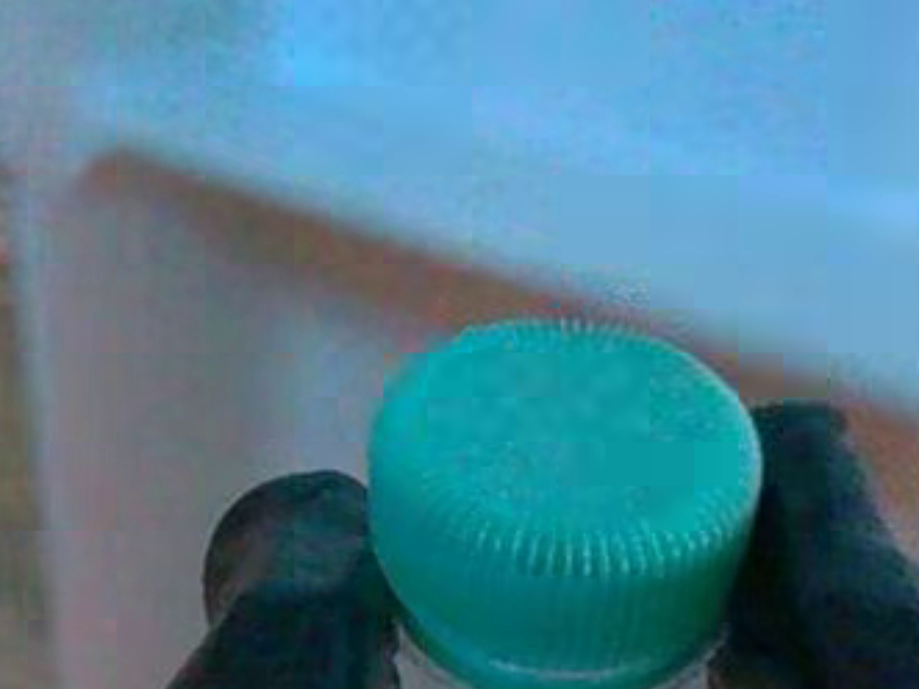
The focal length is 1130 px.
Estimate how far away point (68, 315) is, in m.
0.283
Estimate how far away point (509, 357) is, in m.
0.089
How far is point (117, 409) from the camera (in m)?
0.305
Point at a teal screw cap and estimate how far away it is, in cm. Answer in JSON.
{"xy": [562, 507], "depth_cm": 7.7}
